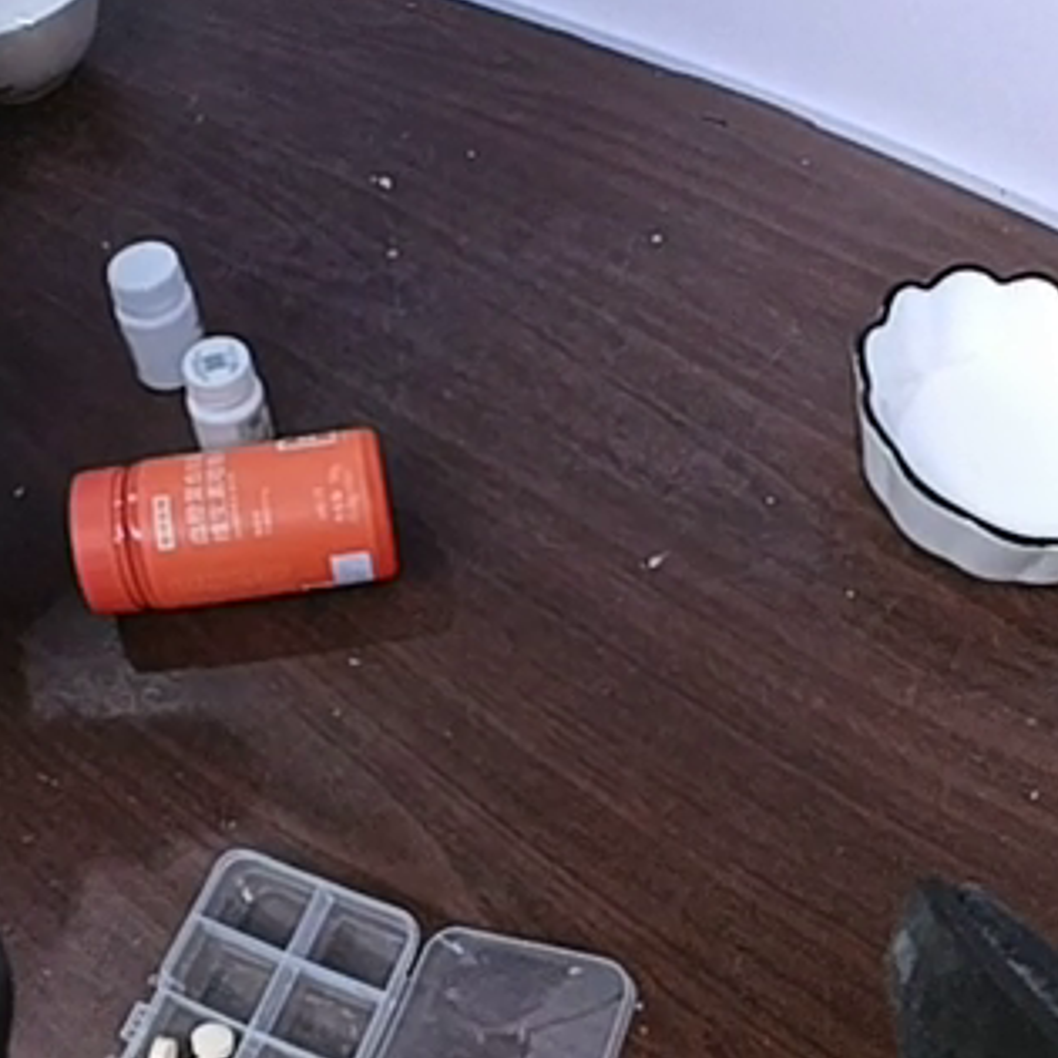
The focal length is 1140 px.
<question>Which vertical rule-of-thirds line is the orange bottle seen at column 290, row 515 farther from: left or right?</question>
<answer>Right.</answer>
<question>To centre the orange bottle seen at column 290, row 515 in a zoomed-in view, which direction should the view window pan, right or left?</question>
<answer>Left.</answer>
